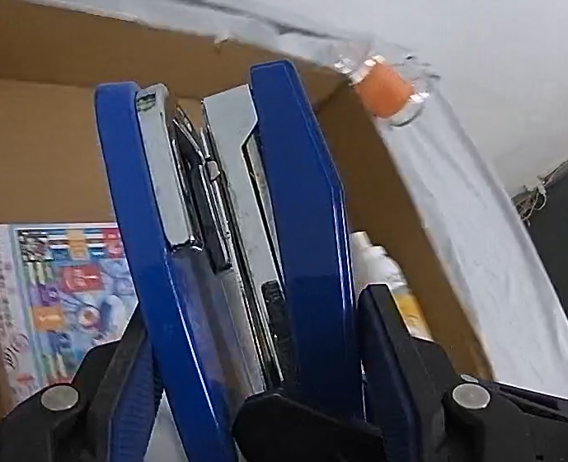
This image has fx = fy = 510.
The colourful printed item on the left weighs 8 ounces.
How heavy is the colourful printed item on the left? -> It weighs 8 ounces.
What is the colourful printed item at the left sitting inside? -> A brown cardboard box.
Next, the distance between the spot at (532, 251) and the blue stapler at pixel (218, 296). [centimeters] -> About 80 centimetres
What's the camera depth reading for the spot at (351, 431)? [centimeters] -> About 11 centimetres
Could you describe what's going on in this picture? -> A black gripper is holding what looks like a blue and grey stapler over a cardboard box. Inside the box are a colourful printed item and a white container with some yellow on it. A clear bottle with an orange band lies on a pale surface outside the box.
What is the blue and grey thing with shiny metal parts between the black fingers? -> It looks like a stapler.
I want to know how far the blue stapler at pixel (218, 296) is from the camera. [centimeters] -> About 12 centimetres
